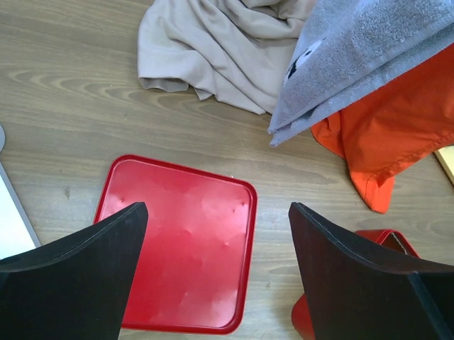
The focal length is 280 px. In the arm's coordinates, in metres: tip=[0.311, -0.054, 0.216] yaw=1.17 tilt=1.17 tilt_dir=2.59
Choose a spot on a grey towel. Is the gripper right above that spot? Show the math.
Grey towel: pixel (357, 44)
Going straight down, the gripper lands at: (168, 230)
Offset right in the picture ≈ 0.088 m
Offset up in the picture ≈ 0.109 m
Picture right, in the arm's axes = (cos(yaw), sin(yaw)) = (cos(1.17), sin(1.17)) = (0.390, 0.921)
Picture up, in the arm's axes = (-sin(yaw), cos(yaw)) = (-0.921, 0.390)
Move = offset right * picture right + offset up * picture up = 0.088 * (0.390, 0.921) + 0.109 * (-0.921, 0.390) = (-0.066, 0.124) m
Goal = tip + move = (0.311, -0.054) + (-0.066, 0.124) = (0.245, 0.070) m
Distance to move = sqrt((-0.066)^2 + 0.124^2) = 0.140 m
Lined up (within 0.02 m)? 0.140 >= 0.02, so no
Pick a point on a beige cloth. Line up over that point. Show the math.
Beige cloth: pixel (229, 49)
Going straight down, the gripper lands at: (168, 230)
Offset right in the picture ≈ 0.065 m
Offset up in the picture ≈ 0.246 m
Picture right, in the arm's axes = (cos(yaw), sin(yaw)) = (cos(1.17), sin(1.17)) = (0.390, 0.921)
Picture up, in the arm's axes = (-sin(yaw), cos(yaw)) = (-0.921, 0.390)
Move = offset right * picture right + offset up * picture up = 0.065 * (0.390, 0.921) + 0.246 * (-0.921, 0.390) = (-0.201, 0.156) m
Goal = tip + move = (0.311, -0.054) + (-0.201, 0.156) = (0.110, 0.102) m
Distance to move = sqrt((-0.201)^2 + 0.156^2) = 0.254 m
Lined up before moving (within 0.02 m)? 0.254 >= 0.02, so no
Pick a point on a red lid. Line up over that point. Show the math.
Red lid: pixel (188, 290)
Going straight down, the gripper lands at: (168, 230)
Offset right in the picture ≈ 0.026 m
Offset up in the picture ≈ -0.067 m
Picture right, in the arm's axes = (cos(yaw), sin(yaw)) = (cos(1.17), sin(1.17)) = (0.390, 0.921)
Picture up, in the arm's axes = (-sin(yaw), cos(yaw)) = (-0.921, 0.390)
Move = offset right * picture right + offset up * picture up = 0.026 * (0.390, 0.921) + (-0.067) * (-0.921, 0.390) = (0.072, -0.002) m
Goal = tip + move = (0.311, -0.054) + (0.072, -0.002) = (0.383, -0.056) m
Distance to move = sqrt(0.072^2 + (-0.002)^2) = 0.072 m
Lined up before moving (within 0.02 m)? 0.072 >= 0.02, so no
